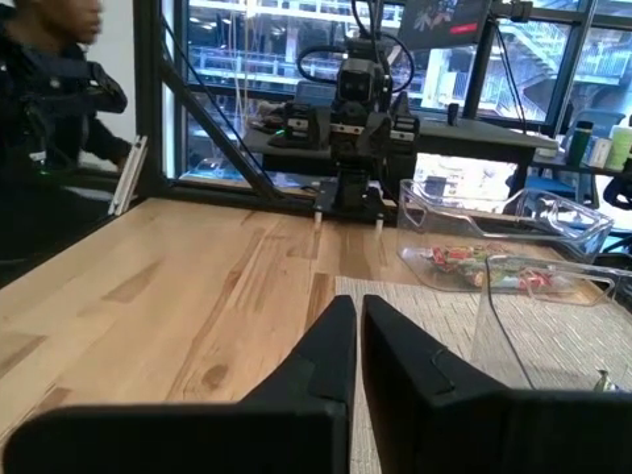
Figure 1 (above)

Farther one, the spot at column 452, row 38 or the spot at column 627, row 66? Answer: The spot at column 627, row 66
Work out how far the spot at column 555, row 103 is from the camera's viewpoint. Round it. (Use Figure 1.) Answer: 331 cm
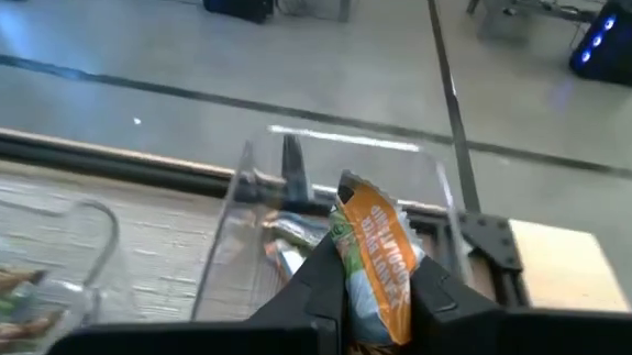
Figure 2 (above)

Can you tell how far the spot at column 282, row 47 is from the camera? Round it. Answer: 238 cm
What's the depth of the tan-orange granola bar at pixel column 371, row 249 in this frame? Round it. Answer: 8 cm
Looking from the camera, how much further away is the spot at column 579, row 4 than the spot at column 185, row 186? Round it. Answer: 238 cm
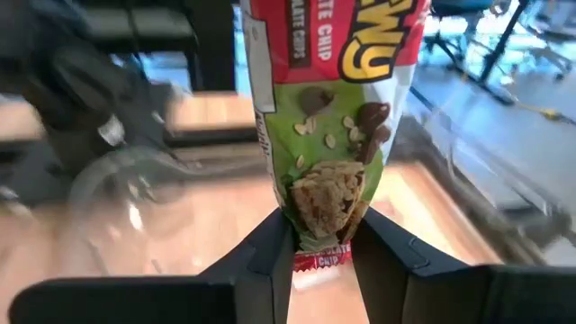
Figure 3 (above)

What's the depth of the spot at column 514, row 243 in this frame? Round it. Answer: 26 cm
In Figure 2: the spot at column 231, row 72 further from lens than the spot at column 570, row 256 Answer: Yep
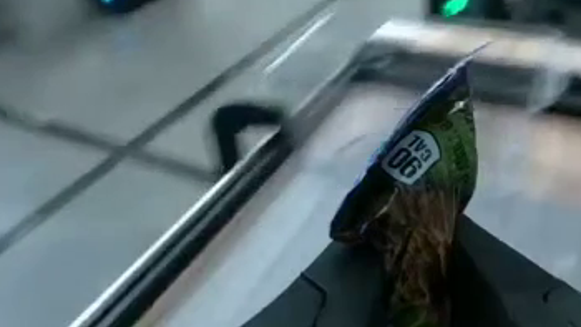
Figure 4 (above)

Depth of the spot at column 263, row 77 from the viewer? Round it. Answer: 251 cm
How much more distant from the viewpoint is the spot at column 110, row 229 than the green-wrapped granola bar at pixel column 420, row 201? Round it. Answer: 172 cm
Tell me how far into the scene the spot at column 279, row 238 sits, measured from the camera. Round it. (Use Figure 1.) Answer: 66 cm
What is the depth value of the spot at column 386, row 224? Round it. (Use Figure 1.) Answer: 77 cm
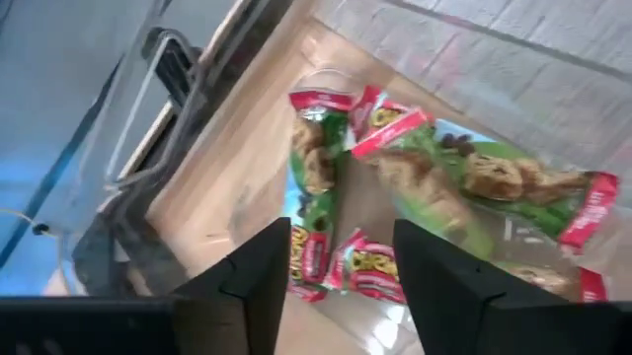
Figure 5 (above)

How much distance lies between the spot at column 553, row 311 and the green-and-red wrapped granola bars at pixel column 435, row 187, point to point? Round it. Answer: 13 cm
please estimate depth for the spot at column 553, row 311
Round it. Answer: 5 cm
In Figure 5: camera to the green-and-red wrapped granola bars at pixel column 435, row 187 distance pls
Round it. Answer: 18 cm
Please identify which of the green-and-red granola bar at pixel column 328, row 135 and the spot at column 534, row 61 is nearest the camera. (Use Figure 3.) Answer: The green-and-red granola bar at pixel column 328, row 135
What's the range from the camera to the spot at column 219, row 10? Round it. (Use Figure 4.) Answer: 325 cm
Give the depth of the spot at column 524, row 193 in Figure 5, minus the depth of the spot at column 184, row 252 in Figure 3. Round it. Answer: -9 cm
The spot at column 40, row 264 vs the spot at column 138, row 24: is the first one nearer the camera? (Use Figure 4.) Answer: Yep
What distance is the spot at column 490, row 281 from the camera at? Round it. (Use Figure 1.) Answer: 56 cm
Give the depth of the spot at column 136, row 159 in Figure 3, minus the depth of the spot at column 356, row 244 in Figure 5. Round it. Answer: 10 cm
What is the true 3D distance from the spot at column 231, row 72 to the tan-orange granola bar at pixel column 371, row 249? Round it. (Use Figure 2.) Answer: 217 cm
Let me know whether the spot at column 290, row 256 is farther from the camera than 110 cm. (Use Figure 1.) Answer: Nope
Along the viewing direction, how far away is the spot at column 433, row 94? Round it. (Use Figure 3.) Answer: 249 cm
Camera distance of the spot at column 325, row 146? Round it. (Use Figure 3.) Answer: 7 cm
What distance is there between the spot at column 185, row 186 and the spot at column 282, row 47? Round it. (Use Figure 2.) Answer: 219 cm
